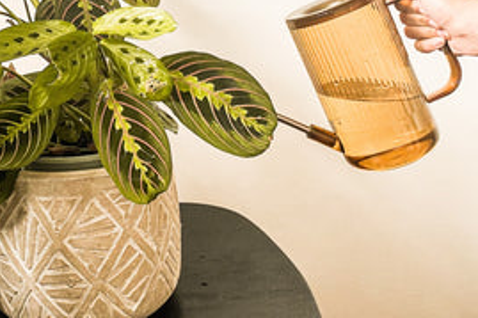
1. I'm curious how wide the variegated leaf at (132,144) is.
Maybe 6.5 cm.
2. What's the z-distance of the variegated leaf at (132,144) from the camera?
Roughly 107.5 cm.
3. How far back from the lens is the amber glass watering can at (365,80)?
Estimated at 123.8 cm.
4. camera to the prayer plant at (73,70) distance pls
106.3 cm from the camera.
